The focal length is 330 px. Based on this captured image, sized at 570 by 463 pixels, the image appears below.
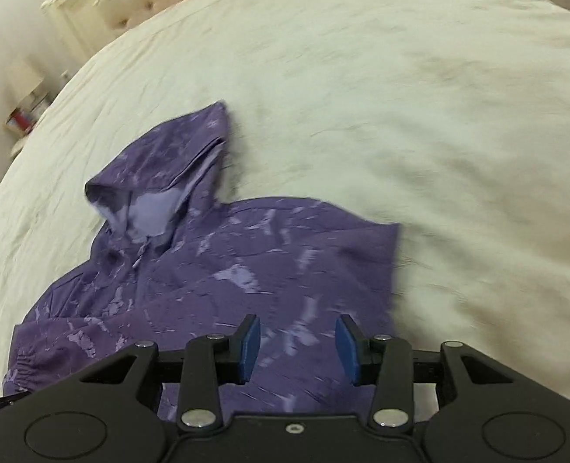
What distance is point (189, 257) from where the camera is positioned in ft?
0.889

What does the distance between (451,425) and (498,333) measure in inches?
5.90

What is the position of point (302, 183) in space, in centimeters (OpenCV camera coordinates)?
(1.6, -4.5, 30.5)

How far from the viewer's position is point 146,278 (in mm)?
289

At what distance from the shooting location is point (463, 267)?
0.656 ft

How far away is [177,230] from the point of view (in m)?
0.308

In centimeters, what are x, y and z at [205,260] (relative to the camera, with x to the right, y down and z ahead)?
(-6.5, 2.3, 26.1)

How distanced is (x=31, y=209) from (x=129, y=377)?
68.9 cm

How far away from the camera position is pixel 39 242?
451 mm

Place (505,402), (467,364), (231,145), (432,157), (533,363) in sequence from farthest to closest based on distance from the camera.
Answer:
(231,145)
(432,157)
(533,363)
(467,364)
(505,402)

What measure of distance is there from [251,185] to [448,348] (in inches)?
10.66

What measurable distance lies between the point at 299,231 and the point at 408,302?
0.097 metres

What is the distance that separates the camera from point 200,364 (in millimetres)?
78

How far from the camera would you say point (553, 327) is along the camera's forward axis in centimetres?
14.0

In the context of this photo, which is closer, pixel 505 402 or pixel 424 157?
pixel 505 402

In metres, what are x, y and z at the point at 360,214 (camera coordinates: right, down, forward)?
(0.061, -0.014, 0.261)

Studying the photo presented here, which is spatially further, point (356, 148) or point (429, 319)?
point (356, 148)

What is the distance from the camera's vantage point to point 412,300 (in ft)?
0.672

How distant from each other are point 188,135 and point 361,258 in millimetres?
283

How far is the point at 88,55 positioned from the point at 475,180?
1646 millimetres

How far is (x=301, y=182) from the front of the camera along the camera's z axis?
306mm

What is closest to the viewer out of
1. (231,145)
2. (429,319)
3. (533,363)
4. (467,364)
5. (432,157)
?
(467,364)
